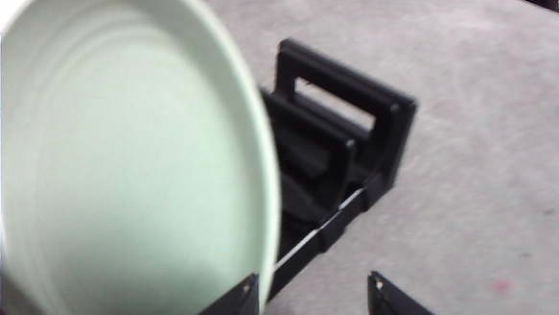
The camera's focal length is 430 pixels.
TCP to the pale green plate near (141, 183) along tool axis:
70mm
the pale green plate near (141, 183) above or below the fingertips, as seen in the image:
above
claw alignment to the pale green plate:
left 77mm / up 10mm
